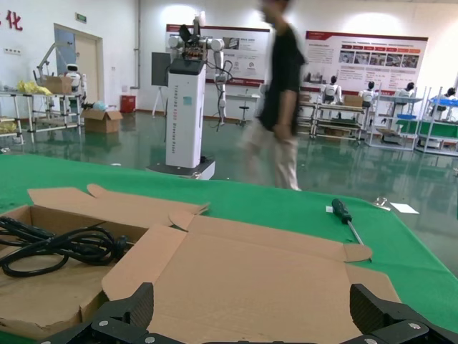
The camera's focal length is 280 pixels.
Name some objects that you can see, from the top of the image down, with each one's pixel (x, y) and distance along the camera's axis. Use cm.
1. green exit sign: [81, 18]; 552.5 cm
2. wall poster: [246, 48]; 649.5 cm
3. white robot: [192, 54]; 257.3 cm
4. wall poster: [393, 61]; 611.3 cm
5. white robot: [79, 83]; 495.5 cm
6. brown cardboard box: [59, 85]; 460.3 cm
7. white robot: [331, 93]; 623.7 cm
8. white robot: [368, 95]; 604.1 cm
9. brown cardboard box: [349, 100]; 616.5 cm
10. red box: [128, 103]; 699.4 cm
11. white robot: [441, 112]; 523.1 cm
12. brown cardboard box: [96, 121]; 518.3 cm
13. metal shelf: [446, 152]; 558.9 cm
14. white paper sheet: [402, 208]; 294.0 cm
15. black screwdriver: [340, 209]; 65.1 cm
16. black cable: [94, 245]; 41.7 cm
17. open cardboard box: [214, 279]; 33.5 cm
18. brown cardboard box: [40, 307]; 33.1 cm

